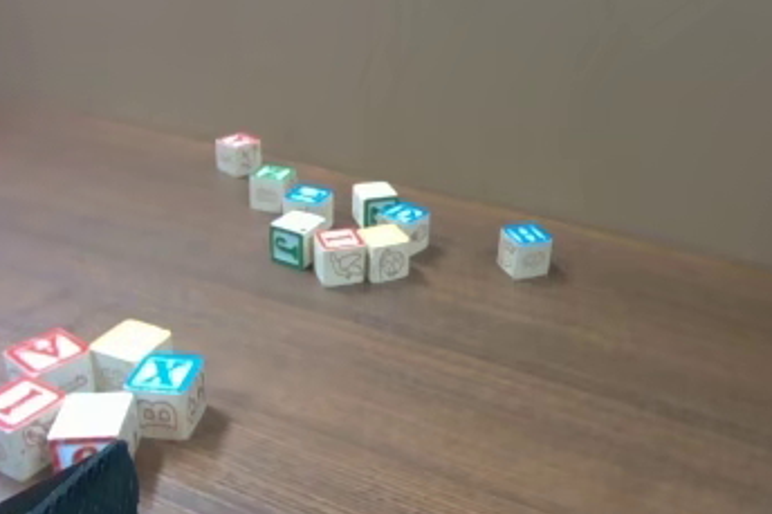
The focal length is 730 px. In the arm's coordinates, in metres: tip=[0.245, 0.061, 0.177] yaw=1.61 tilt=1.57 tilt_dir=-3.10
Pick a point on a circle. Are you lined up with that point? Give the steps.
Circle: pixel (90, 396)
Spot straight below the gripper: below the image
Error right in the image ~ -0.169 m
Error up in the image ~ 0.199 m
Image right, in the arm's axes = (cos(yaw), sin(yaw)) = (cos(1.61), sin(1.61)) = (-0.039, 0.999)
Image up, in the arm's axes = (-sin(yaw), cos(yaw)) = (-0.999, -0.039)
Move = error right * image right + error up * image up = -0.169 * (-0.039, 0.999) + 0.199 * (-0.999, -0.039) = (-0.192, -0.177) m
New position = tip + move = (0.245, 0.061) + (-0.192, -0.177) = (0.053, -0.116) m
Length of the move = sqrt((-0.192)**2 + (-0.177)**2) = 0.261 m
Lined up (within 0.02 m)? 0.261 >= 0.02, so no
